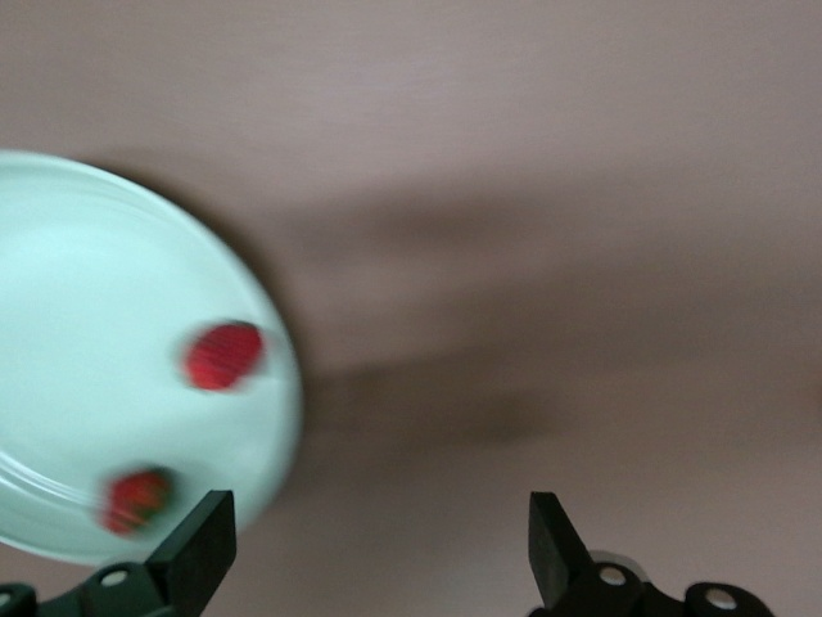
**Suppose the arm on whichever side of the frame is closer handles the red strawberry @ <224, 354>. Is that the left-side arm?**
Yes.

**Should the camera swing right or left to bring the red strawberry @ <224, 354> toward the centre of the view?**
Left.

